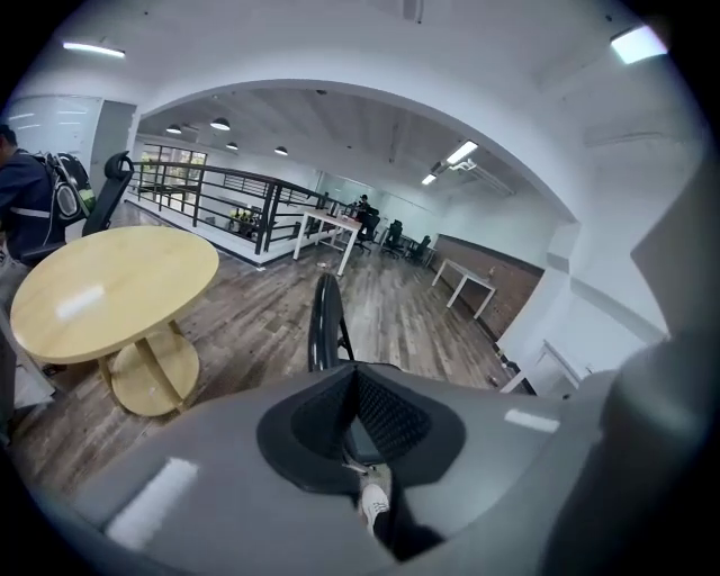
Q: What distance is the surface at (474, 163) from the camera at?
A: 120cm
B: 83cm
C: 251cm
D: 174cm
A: C
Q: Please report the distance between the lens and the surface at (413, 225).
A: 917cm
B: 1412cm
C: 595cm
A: C
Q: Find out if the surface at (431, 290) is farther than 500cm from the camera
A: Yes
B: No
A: B
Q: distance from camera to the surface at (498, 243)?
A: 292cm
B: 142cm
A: A
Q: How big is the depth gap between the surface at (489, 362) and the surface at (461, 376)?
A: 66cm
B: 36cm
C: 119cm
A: B
